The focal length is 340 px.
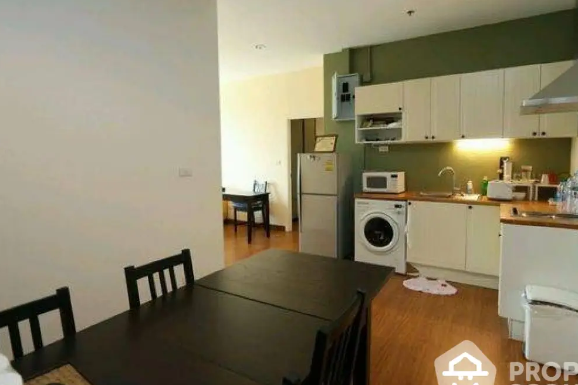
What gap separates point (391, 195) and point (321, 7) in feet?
6.91

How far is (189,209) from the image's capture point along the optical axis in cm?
289

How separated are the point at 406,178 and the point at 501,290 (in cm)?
200

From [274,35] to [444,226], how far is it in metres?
2.88

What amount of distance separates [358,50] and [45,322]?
423cm

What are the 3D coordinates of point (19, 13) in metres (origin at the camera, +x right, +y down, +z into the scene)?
(-1.48, -0.98, 1.89)

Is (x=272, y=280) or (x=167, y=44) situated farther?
(x=167, y=44)

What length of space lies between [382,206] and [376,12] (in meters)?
2.02

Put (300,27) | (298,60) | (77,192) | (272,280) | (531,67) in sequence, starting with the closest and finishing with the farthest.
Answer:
(272,280), (77,192), (531,67), (300,27), (298,60)

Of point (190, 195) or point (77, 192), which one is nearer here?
point (77, 192)

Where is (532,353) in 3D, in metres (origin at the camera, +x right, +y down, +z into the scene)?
(1.60, 1.05, 2.18)

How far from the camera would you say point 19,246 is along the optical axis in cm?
196

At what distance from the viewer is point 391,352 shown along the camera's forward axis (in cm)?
235

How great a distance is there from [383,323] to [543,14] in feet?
11.2

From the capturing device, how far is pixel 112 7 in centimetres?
228

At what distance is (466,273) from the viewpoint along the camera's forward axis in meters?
3.52

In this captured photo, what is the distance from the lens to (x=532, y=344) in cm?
217

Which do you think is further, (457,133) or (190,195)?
(457,133)

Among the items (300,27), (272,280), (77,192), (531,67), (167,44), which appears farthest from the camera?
(300,27)

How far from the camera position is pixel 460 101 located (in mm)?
3497

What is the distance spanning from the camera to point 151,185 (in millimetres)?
2595

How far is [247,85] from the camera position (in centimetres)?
623

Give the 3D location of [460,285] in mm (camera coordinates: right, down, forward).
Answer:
(1813, 978, 3519)
